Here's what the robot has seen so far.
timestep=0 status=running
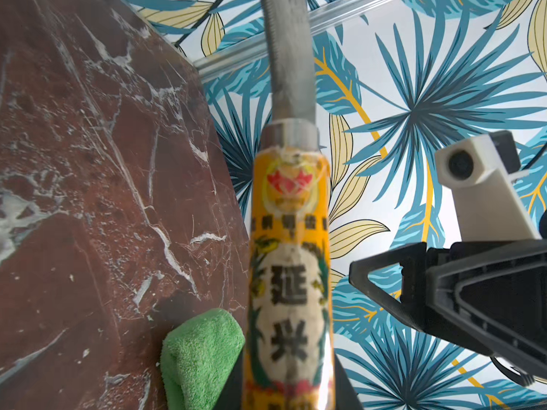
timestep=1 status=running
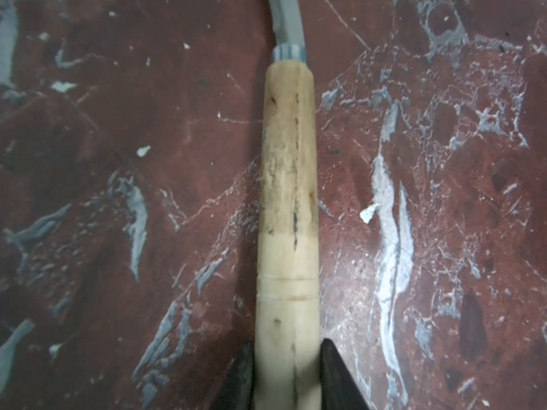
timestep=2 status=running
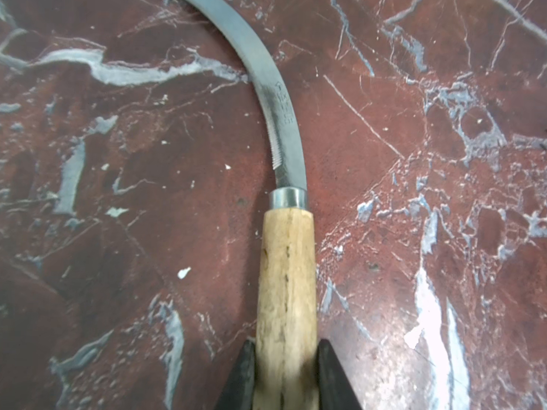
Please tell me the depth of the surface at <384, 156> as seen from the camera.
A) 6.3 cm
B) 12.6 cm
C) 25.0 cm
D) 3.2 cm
B
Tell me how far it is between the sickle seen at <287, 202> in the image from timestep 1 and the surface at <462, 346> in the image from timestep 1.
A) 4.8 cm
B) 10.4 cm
B
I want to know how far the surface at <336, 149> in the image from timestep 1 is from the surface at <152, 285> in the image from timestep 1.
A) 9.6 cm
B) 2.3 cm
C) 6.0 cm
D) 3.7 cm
A
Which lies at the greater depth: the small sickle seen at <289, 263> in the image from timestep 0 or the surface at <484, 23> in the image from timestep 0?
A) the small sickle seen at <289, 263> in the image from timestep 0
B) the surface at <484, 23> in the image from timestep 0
B
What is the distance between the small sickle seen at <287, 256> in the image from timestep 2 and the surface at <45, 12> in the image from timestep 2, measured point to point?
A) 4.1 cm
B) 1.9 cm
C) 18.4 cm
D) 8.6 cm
C
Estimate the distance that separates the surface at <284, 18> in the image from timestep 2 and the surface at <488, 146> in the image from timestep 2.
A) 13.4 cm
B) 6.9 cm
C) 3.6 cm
A
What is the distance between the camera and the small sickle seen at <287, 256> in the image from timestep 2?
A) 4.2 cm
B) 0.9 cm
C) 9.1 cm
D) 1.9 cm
C
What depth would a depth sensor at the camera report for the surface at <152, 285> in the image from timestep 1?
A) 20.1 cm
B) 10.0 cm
B
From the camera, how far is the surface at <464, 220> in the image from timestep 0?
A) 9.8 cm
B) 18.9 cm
B
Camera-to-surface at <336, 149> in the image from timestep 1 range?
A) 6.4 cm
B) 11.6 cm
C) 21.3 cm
B
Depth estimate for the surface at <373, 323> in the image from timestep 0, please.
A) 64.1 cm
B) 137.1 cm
A
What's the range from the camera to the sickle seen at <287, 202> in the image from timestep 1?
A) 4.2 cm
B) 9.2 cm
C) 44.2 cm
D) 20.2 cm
B
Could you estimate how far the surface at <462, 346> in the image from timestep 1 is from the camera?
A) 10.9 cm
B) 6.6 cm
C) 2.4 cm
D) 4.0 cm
A
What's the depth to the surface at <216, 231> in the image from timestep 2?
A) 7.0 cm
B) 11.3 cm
B
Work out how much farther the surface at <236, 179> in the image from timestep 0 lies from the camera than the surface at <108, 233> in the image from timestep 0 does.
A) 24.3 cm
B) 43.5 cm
B
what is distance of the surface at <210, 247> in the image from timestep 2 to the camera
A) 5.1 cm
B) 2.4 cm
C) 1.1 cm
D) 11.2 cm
D
